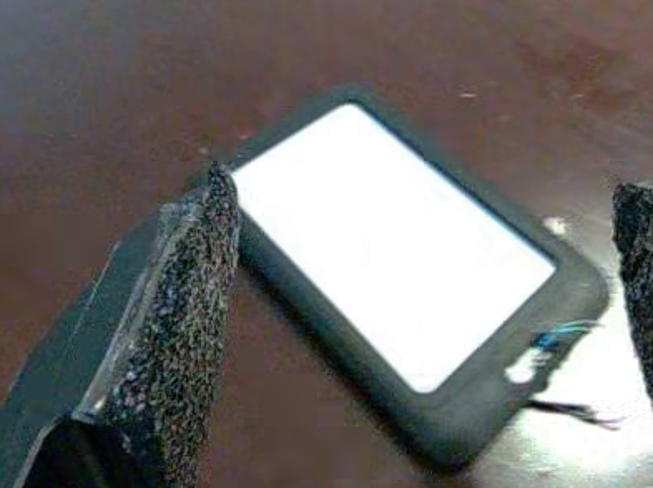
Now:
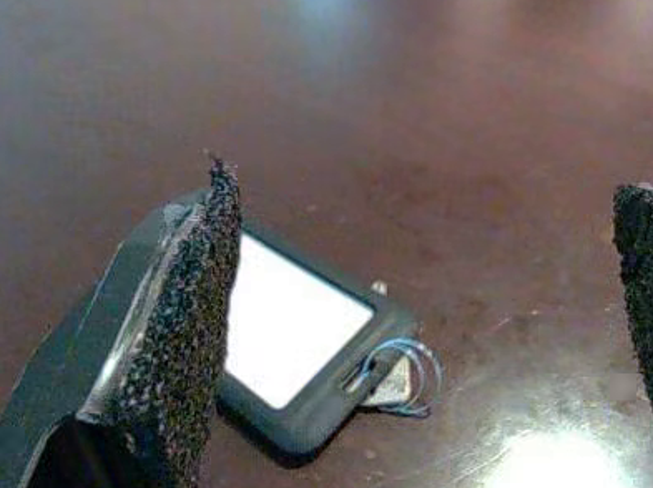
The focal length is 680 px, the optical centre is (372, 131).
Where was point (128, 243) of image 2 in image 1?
on the gripper
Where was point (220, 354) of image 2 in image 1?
on the gripper
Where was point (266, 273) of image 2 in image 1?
[409, 186]
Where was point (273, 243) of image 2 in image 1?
[415, 141]
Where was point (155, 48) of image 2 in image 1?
out of view
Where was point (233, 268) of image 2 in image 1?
on the gripper
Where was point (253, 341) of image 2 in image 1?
[392, 287]
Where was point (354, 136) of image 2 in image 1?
[522, 1]
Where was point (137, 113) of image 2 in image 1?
out of view
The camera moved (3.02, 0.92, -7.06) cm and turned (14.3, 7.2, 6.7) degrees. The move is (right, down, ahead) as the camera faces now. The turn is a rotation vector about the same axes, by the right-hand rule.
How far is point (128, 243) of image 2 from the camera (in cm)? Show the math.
Same point in image 1: it moves with the camera, so can't triangulate
Depth by eye ≈ 8.4 cm
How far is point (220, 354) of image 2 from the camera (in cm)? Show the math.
Same point in image 1: it moves with the camera, so can't triangulate
Depth by eye ≈ 9.4 cm
